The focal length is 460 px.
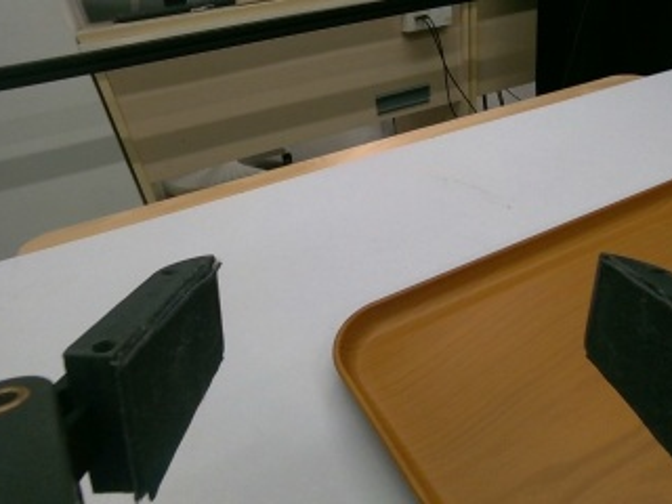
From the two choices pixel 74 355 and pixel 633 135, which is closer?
pixel 74 355

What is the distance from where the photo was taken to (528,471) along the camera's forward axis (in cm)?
15.3

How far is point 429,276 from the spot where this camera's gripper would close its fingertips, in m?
0.16

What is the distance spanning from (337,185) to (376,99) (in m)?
1.21

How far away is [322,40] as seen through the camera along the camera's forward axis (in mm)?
1347

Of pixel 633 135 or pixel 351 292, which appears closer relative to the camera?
pixel 351 292

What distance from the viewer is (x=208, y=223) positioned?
0.37m

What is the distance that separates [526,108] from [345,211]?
35.5 centimetres

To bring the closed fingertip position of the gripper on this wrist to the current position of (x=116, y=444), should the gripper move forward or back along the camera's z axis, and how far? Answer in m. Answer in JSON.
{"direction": "back", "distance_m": 0.047}

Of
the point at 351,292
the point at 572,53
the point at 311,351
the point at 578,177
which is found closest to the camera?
the point at 311,351

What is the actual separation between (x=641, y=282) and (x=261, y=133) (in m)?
1.42

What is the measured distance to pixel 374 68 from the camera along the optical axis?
1.45 m

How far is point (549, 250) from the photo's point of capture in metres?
0.26

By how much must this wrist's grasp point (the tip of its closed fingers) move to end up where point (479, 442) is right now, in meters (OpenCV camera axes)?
(0.038, 0.064, 0.054)

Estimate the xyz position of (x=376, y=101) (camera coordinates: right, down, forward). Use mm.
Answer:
(139, -501, 1510)

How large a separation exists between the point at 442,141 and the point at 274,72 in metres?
1.02

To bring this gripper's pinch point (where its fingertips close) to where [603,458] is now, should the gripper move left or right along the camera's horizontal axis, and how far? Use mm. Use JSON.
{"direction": "right", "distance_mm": 77}

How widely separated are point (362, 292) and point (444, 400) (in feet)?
0.29

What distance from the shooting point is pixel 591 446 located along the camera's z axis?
15.7 cm

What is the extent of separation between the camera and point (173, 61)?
1235 mm

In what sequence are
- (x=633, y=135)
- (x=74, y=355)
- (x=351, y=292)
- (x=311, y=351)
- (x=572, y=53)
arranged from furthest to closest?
(x=572, y=53) > (x=633, y=135) > (x=351, y=292) > (x=311, y=351) > (x=74, y=355)

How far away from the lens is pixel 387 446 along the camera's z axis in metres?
0.16

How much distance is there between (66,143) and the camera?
3.942 feet

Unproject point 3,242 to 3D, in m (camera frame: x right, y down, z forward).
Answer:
(-0.888, -0.025, 1.242)

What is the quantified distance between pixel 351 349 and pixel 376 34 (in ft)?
4.55

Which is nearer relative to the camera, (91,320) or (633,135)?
(91,320)

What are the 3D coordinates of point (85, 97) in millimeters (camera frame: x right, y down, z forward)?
(-637, -393, 1175)
